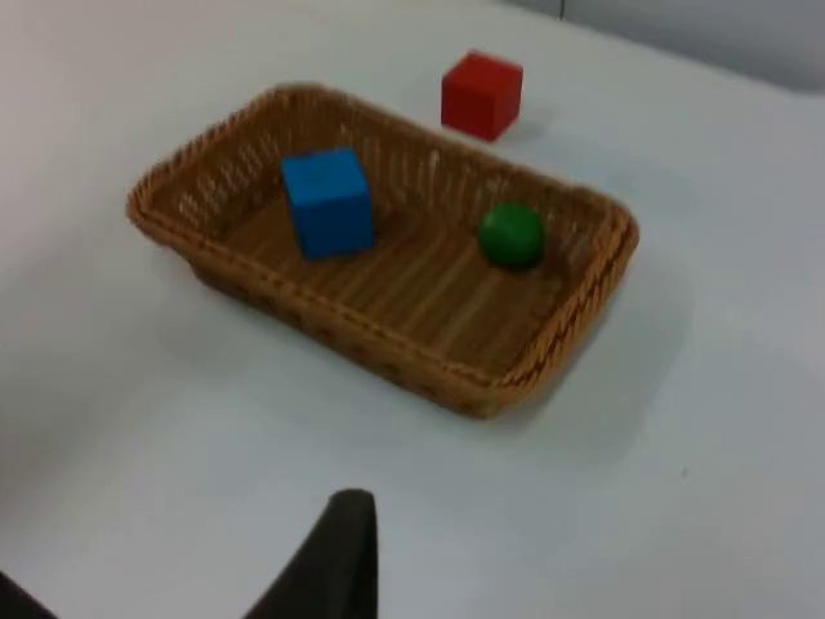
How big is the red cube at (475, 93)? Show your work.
Actual span ≈ 6.8 cm
Endpoints: (442, 82), (518, 108)
Span in the image = √((518 − 442)² + (108 − 82)²) = 80 px
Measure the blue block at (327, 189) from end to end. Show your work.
Actual span ≈ 6.7 cm
Endpoints: (320, 152), (339, 252)
Span in the image = √((339 − 320)² + (252 − 152)²) = 102 px
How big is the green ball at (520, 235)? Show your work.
Actual span ≈ 4.3 cm
Endpoints: (478, 235), (544, 235)
Span in the image = 544 − 478 = 66 px
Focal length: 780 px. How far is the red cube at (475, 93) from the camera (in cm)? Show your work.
Depth = focal length × actual span / span in the image = 780 × 6.8 / 80 = 66.3 cm
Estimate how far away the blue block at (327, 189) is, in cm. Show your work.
Depth = focal length × actual span / span in the image = 780 × 6.7 / 102 = 51.2 cm
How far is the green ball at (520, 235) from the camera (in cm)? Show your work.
Depth = focal length × actual span / span in the image = 780 × 4.3 / 66 = 50.8 cm
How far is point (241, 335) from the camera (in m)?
0.504
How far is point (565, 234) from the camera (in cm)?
52.3
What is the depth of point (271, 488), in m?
0.433
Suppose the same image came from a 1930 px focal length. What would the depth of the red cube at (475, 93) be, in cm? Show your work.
Depth = focal length × actual span / span in the image = 1930 × 6.8 / 80 = 164.1 cm
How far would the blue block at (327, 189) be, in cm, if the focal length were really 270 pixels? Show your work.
Depth = focal length × actual span / span in the image = 270 × 6.7 / 102 = 17.7 cm
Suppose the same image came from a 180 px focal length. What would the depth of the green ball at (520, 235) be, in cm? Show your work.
Depth = focal length × actual span / span in the image = 180 × 4.3 / 66 = 11.7 cm
